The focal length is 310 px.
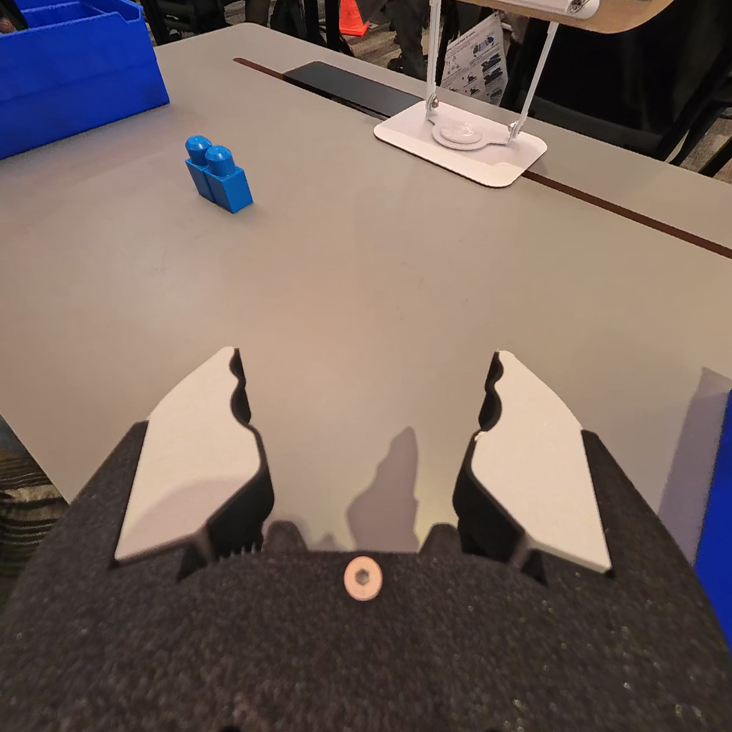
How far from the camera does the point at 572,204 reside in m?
0.391

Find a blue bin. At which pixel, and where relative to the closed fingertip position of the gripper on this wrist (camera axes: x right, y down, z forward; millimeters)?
(75, 75), offset (-377, -367, 254)

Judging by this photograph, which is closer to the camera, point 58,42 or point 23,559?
point 23,559

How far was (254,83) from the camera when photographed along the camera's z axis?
54.2cm

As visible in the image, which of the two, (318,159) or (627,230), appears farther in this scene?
(318,159)

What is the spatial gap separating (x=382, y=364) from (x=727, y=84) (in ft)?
3.782

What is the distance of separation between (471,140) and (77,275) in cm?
51.9

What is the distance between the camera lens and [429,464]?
225 mm

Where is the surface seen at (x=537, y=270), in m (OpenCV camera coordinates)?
(0.184, -0.103, 0.330)

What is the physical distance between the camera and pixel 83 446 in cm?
22.3

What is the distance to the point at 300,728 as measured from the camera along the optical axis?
0.118ft

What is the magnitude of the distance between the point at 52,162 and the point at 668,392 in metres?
0.740

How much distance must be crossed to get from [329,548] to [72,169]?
55.0 cm

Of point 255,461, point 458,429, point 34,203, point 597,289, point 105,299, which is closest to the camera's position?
point 255,461

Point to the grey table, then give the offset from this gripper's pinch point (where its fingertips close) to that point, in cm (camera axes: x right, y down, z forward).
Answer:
(396, 257), offset (3.3, -10.8, 19.0)

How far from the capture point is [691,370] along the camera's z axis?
0.892ft

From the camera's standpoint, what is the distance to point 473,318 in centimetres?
29.5

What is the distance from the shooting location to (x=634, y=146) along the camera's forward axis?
82.7 centimetres

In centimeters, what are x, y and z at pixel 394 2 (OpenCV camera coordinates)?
(16.8, -218.4, 184.3)
